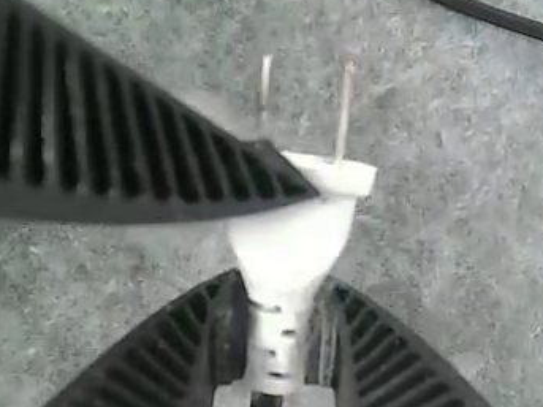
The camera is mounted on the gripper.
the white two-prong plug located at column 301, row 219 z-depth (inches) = 4.8
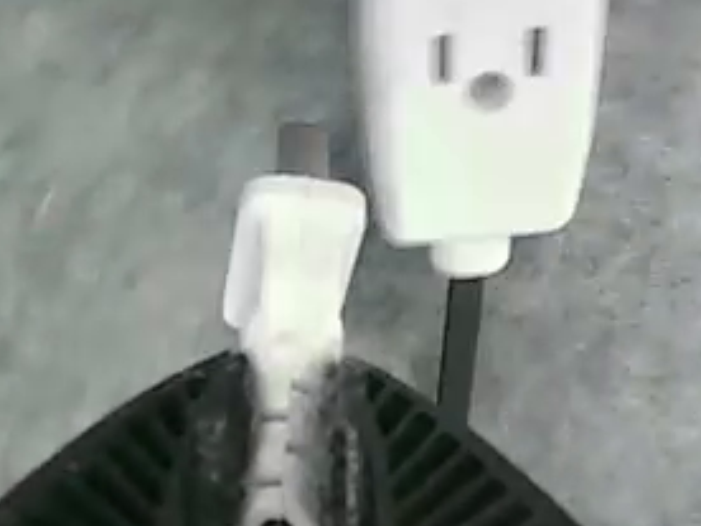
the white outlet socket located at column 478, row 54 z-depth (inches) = 5.8
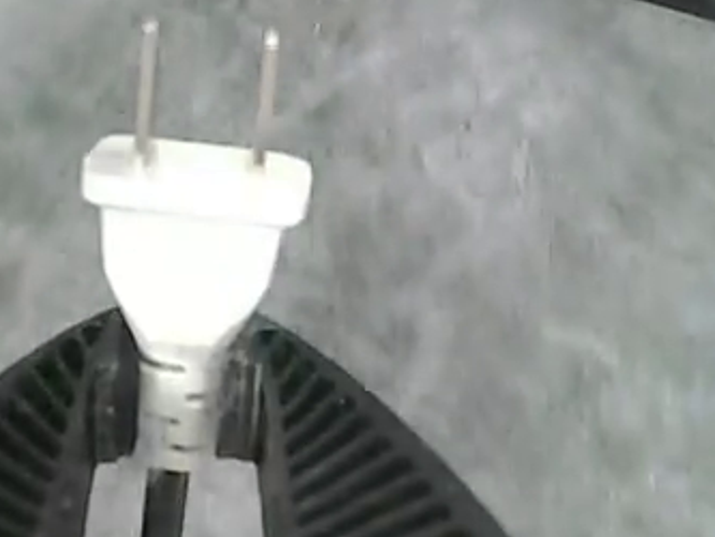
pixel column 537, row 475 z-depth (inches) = 8.5
